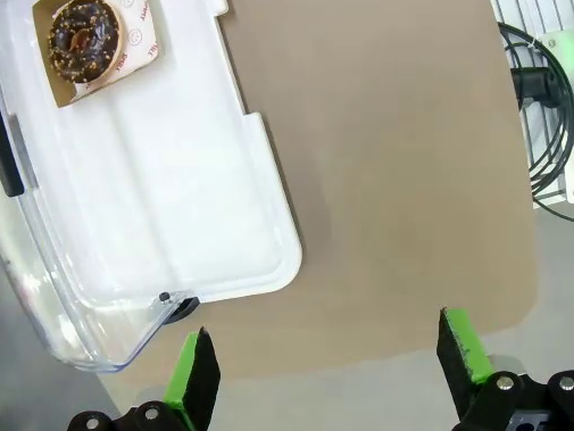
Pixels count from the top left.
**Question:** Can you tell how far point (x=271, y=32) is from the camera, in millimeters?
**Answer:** approximately 368mm

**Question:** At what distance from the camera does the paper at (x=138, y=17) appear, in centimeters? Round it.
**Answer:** approximately 37cm

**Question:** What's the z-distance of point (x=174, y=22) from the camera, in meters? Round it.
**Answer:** approximately 0.37m

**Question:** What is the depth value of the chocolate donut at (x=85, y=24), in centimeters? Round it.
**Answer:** approximately 36cm

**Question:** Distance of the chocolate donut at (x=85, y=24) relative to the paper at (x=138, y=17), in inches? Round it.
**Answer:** approximately 2in

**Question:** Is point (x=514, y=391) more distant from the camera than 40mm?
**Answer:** yes

